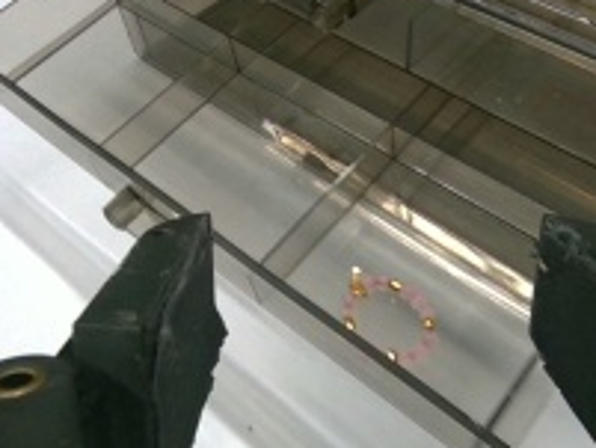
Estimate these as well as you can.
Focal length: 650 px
What's the depth of the open drawer at pixel (185, 146) in this frame? (Unit: inches) Digits only. 10.6
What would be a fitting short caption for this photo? Pink beaded bracelet in a clear drawer
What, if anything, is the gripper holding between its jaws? The gripper isn't holding anything; its jaws are open.
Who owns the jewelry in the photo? Can't tell from the photo
Which is more close to camera, the surface at (78, 117) or the surface at (105, 372)? surface at (105, 372)
